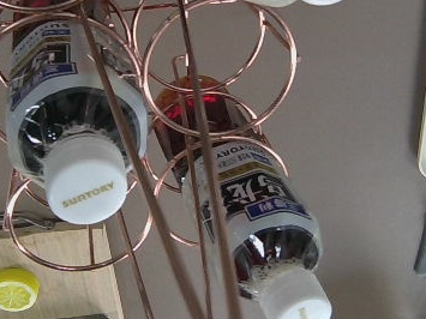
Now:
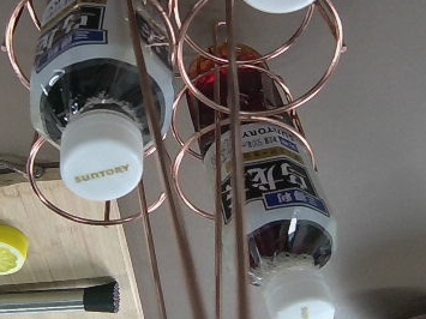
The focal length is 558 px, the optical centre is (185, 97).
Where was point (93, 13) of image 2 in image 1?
moved
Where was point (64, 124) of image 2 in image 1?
moved
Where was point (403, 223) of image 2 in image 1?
[335, 265]
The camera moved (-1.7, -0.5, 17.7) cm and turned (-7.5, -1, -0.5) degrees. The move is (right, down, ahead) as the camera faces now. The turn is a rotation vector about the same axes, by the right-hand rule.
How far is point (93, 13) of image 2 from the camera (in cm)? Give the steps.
Same point in image 1: it moved, so can't triangulate
Depth ≈ 28.4 cm
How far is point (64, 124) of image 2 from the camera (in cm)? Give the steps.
Same point in image 1: it moved, so can't triangulate
Depth ≈ 25.2 cm
